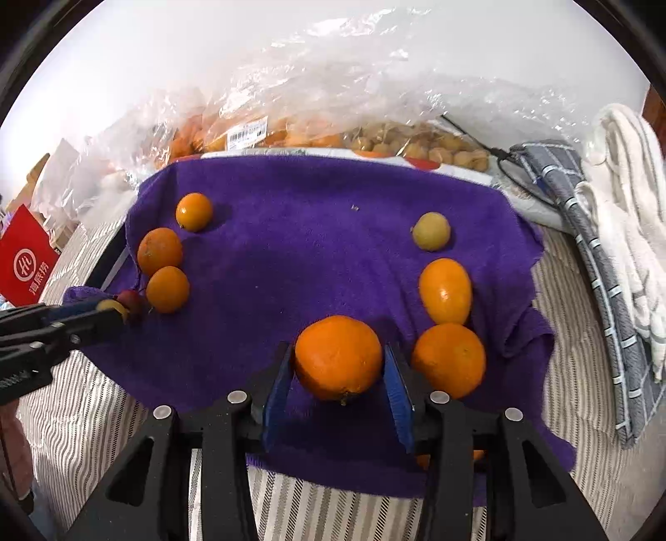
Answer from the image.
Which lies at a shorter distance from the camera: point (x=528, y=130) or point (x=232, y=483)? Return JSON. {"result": "point (x=232, y=483)"}
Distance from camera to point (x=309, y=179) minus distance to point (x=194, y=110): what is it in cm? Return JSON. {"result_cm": -5.2}
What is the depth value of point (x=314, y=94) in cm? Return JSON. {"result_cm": 22.5}
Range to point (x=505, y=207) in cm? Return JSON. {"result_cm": 15.8}
